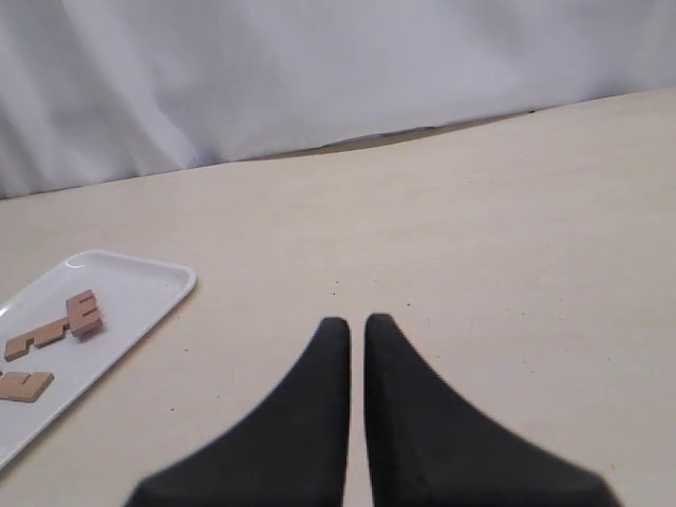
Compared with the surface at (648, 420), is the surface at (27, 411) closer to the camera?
No

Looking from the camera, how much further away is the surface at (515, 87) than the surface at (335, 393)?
549 mm

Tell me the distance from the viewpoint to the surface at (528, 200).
494 mm

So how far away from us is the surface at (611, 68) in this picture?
617 mm

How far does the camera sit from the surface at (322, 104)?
658 mm

